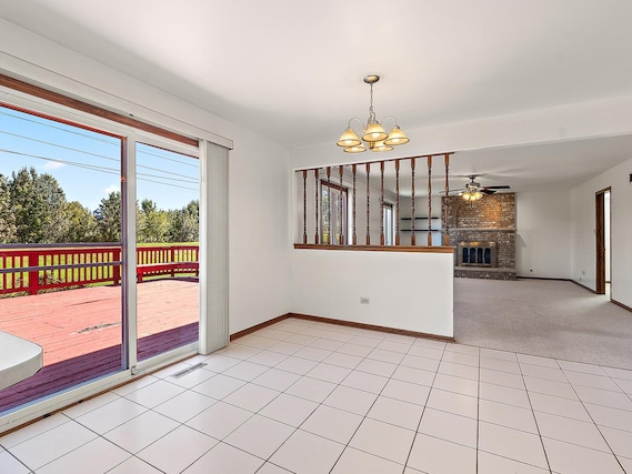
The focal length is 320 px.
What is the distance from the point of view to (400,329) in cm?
428

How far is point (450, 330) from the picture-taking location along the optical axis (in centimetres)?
401

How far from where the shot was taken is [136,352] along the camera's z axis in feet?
9.43

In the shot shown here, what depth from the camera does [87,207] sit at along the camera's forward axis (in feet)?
8.62

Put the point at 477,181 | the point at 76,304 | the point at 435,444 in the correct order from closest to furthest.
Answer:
the point at 435,444
the point at 76,304
the point at 477,181

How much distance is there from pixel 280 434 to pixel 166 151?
284cm

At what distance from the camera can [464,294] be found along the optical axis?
7.13 metres

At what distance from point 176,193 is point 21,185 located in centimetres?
140

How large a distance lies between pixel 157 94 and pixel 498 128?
3.62 m

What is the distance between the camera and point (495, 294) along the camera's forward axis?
7127 millimetres

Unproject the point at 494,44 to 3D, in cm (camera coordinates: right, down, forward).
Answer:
(126, -136, 232)

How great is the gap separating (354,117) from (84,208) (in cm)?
286

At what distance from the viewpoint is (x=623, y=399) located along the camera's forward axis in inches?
104

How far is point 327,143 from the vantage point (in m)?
4.74

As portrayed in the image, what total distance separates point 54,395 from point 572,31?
443 centimetres

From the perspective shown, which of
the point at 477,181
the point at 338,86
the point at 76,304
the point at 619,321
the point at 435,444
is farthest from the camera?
the point at 477,181

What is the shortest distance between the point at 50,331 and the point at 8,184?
1975 mm

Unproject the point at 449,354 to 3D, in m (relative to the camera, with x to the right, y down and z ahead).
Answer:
(1.45, 1.28, 3.56)

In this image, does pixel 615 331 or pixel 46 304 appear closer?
pixel 46 304

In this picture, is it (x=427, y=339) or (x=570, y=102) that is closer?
(x=570, y=102)

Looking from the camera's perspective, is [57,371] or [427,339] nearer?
[57,371]

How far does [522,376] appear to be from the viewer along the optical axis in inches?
119

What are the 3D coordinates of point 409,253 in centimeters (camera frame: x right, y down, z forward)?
(121, 22, 426)
